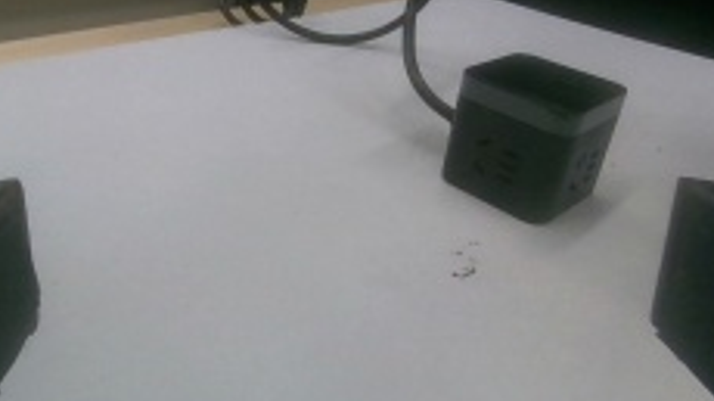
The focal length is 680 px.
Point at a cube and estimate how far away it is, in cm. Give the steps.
Location: (532, 135)
Opposite edges: (453, 114), (601, 162)
Size in pixels = sqrt((601 - 453)**2 + (162 - 114)**2) = 156 px
Real size ~ 7.1 cm
Distance = focal length * real size / size in pixels = 680 * 7.1 / 156 = 30.9 cm
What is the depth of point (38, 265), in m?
0.254
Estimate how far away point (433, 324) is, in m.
0.242
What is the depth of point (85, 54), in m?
0.458
